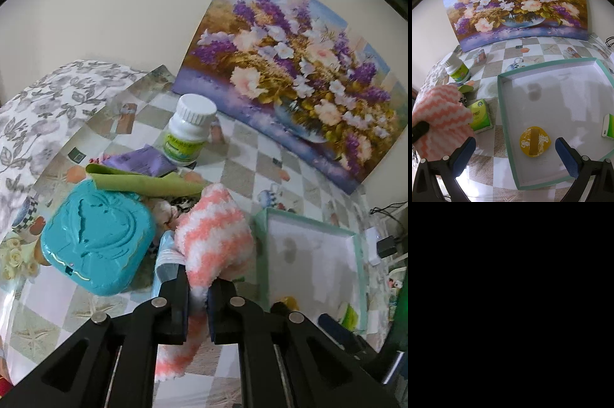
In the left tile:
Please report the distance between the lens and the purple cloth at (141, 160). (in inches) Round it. approx. 10 in
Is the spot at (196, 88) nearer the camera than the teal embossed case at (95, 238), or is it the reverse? the teal embossed case at (95, 238)
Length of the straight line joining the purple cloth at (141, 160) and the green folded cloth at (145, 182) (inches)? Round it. approx. 4 in
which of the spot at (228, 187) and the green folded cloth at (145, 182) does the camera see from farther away the spot at (228, 187)
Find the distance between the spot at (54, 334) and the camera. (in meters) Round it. approx. 0.12 m
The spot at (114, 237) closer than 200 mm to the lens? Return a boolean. true
